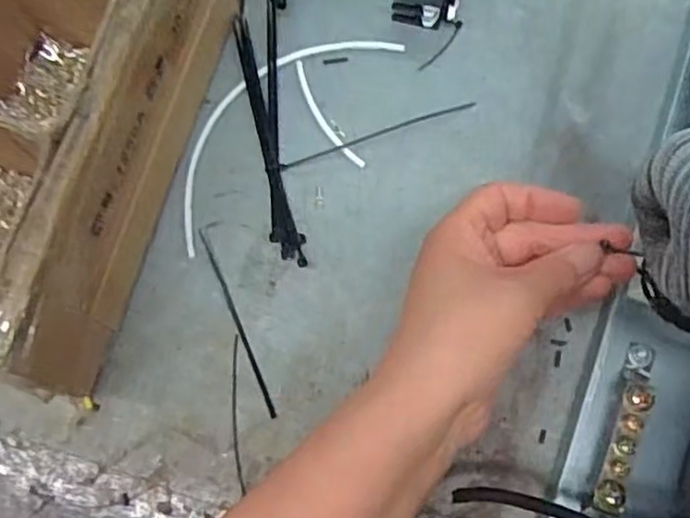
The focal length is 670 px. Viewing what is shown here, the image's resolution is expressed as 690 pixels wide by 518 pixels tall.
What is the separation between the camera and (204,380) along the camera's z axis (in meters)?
0.361

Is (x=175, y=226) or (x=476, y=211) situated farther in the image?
(x=175, y=226)

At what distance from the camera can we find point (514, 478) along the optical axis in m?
0.346

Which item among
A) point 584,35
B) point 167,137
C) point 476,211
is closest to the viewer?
point 476,211

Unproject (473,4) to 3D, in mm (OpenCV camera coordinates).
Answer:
(79, -157, 413)

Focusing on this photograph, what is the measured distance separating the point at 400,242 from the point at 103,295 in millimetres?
160

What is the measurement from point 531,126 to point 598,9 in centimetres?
9.3

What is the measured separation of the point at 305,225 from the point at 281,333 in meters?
0.062

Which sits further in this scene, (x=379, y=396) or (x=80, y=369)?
(x=80, y=369)

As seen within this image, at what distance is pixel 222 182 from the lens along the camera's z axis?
388mm

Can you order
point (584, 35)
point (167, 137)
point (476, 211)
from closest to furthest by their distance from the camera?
point (476, 211) < point (167, 137) < point (584, 35)

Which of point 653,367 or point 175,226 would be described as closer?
point 653,367

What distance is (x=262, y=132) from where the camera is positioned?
1.292 feet

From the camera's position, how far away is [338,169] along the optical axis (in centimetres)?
38.9

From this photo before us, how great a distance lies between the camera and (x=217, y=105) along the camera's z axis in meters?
0.399

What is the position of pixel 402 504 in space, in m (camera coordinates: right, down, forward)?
(0.024, 0.103, 0.281)

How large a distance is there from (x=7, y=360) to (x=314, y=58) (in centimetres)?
24.3

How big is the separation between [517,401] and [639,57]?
22.1 centimetres

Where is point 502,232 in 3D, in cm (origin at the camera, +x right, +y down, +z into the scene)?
(8.1, -1.3, 34.4)

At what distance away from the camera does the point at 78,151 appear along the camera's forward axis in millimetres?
290

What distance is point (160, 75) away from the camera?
343 mm

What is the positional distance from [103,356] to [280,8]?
229 millimetres

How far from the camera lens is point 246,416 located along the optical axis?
1.162ft
